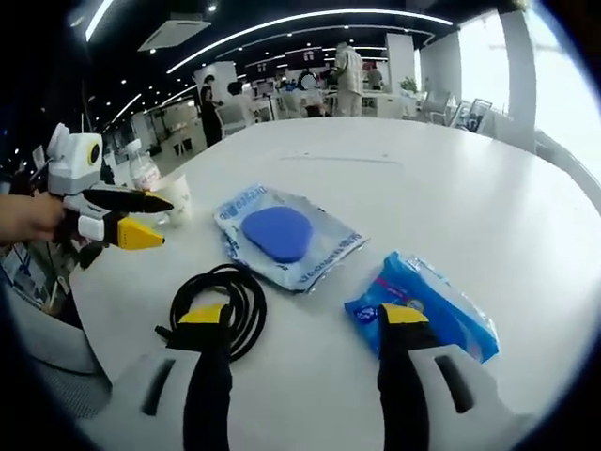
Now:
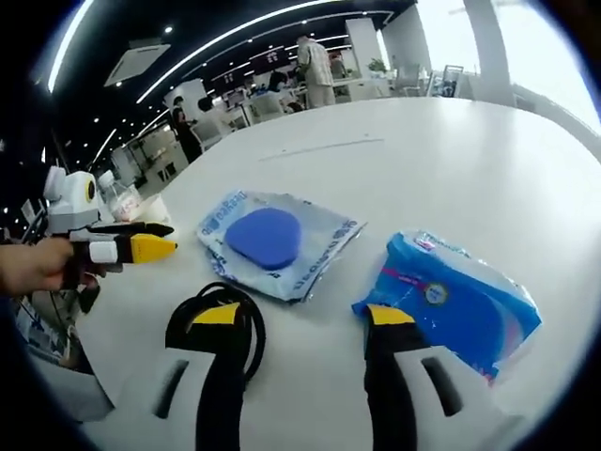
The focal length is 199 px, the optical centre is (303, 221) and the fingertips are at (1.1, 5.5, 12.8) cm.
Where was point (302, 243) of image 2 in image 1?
[311, 245]
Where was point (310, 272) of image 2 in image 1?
[315, 271]
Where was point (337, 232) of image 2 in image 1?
[343, 241]
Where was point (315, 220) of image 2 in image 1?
[325, 226]
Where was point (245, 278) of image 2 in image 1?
[256, 265]
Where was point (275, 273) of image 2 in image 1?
[284, 266]
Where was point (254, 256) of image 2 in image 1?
[266, 248]
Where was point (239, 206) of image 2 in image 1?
[258, 199]
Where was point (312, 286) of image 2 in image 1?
[315, 282]
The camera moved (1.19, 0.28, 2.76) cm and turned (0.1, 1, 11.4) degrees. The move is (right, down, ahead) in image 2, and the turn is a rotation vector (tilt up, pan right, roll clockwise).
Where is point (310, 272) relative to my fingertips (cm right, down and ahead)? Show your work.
In image 1: (315, 271)
Lens distortion: too large to triangulate
Depth by eye ~ 15.7 cm
Right of the camera = (x - centre x) * depth / focal length = (310 - 303) * 15.7 / 199 = 0.6 cm
Down from the camera = (y - centre y) * depth / focal length = (272 - 221) * 15.7 / 199 = 4.0 cm
From the fingertips = (right, down, depth) - fingertips = (0.6, 4.0, 15.7) - (1.1, 5.5, 12.8) = (-0.5, -1.5, 2.9) cm
Between the fingers? no
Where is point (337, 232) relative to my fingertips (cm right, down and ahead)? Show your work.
In image 1: (343, 241)
Lens distortion: small
Without the rotation = (343, 241) rotated by (-0.1, -1, -11.4) degrees = (343, 233)
Disparity in x = 343 - 337 = 6 px, too small to triangulate
Depth by eye ~ 18.8 cm
Right of the camera = (x - centre x) * depth / focal length = (337 - 303) * 18.8 / 199 = 3.2 cm
Down from the camera = (y - centre y) * depth / focal length = (232 - 221) * 18.8 / 199 = 1.0 cm
From the fingertips = (right, down, depth) - fingertips = (3.2, 1.0, 18.8) - (1.1, 5.5, 12.8) = (2.1, -4.5, 6.0) cm
Between the fingers? no
